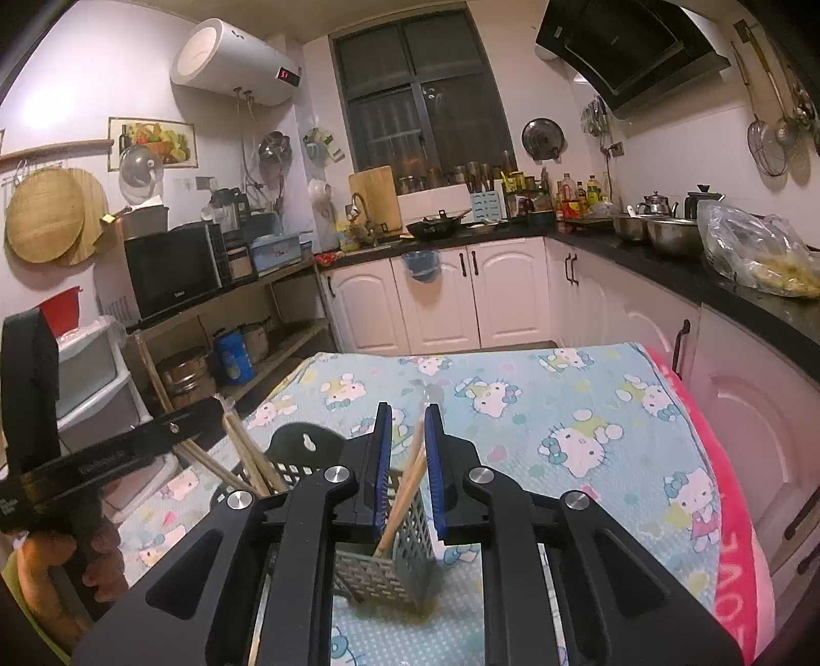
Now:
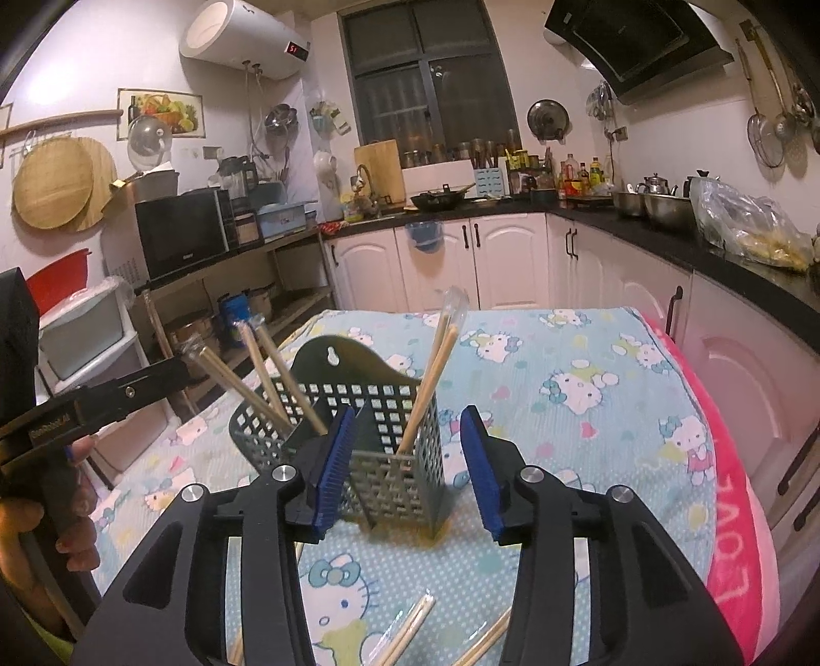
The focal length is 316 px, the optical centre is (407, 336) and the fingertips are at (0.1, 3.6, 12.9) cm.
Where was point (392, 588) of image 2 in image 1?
[380, 662]
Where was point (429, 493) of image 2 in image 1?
[413, 572]
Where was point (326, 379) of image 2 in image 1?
[305, 462]
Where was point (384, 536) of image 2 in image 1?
[372, 611]
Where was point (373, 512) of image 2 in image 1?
[359, 590]
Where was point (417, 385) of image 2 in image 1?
[399, 476]
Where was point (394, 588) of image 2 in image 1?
[381, 663]
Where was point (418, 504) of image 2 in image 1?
[399, 584]
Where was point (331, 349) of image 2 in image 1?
[307, 436]
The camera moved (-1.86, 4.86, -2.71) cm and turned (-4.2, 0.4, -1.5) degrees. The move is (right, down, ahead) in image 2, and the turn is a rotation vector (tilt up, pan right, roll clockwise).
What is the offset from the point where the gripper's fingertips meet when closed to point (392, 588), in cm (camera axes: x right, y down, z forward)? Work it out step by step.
In image 1: (380, 662)
Lens distortion: too large to triangulate
Estimated depth: about 19.3 cm
Right of the camera: about -1.2 cm
Down from the camera: about 20.2 cm
Offset = (right, down, depth) - fingertips = (-1.2, 20.2, 19.3) - (0.1, 3.6, 12.9) = (-1.3, 16.6, 6.4) cm
Between the fingers? no
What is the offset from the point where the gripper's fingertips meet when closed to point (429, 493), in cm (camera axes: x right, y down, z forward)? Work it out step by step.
In image 1: (413, 572)
Lens distortion: too large to triangulate
Estimated depth: about 22.2 cm
Right of the camera: about 1.7 cm
Down from the camera: about 12.1 cm
Offset = (right, down, depth) - fingertips = (1.7, 12.1, 22.2) - (0.1, 3.6, 12.9) = (1.6, 8.5, 9.3) cm
Between the fingers? no
